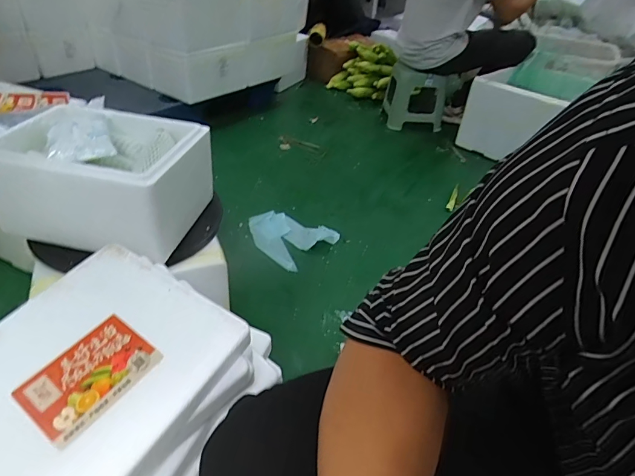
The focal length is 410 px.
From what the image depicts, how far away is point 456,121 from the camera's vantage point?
211.5 centimetres

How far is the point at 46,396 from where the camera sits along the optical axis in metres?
0.42

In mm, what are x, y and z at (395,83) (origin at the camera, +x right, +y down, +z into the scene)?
(381, -762, 2046)

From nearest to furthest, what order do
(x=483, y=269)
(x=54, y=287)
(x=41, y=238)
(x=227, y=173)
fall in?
(x=483, y=269), (x=54, y=287), (x=41, y=238), (x=227, y=173)

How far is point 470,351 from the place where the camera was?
28.2 cm

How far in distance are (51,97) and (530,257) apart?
4.210 ft

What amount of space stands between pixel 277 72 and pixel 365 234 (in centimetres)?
117.0

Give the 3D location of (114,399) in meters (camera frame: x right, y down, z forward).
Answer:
(-0.216, 0.172, 0.425)

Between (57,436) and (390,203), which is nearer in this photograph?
(57,436)

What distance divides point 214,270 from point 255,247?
429 mm

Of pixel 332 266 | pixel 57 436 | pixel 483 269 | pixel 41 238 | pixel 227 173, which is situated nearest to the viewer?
pixel 483 269

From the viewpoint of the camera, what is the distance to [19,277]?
3.353 ft

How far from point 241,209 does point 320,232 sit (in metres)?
0.29

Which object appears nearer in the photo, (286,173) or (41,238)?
(41,238)

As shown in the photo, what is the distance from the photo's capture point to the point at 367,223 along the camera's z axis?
4.661 ft

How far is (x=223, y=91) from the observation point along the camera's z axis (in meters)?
1.85

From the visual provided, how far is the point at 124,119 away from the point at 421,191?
1.10 metres

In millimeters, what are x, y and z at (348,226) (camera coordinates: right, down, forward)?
(106, -38, 1409)

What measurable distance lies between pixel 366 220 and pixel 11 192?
1014 mm

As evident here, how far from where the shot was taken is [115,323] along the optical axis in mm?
485

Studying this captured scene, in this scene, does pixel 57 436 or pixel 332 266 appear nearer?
pixel 57 436

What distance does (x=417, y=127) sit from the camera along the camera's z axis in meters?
2.00

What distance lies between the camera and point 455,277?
0.857 feet
